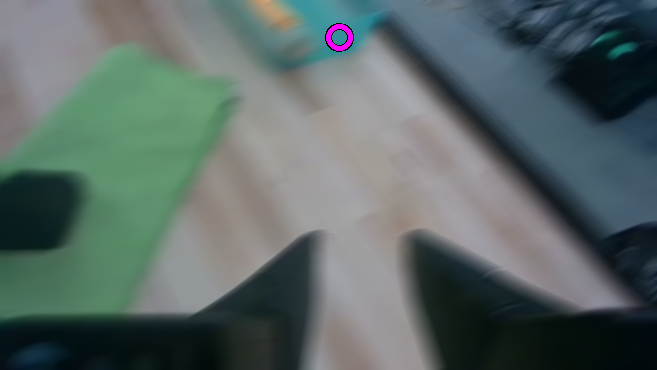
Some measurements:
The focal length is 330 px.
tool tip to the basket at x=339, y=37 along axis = 16.7 inches.
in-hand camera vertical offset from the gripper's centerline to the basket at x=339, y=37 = 3.5 inches up.
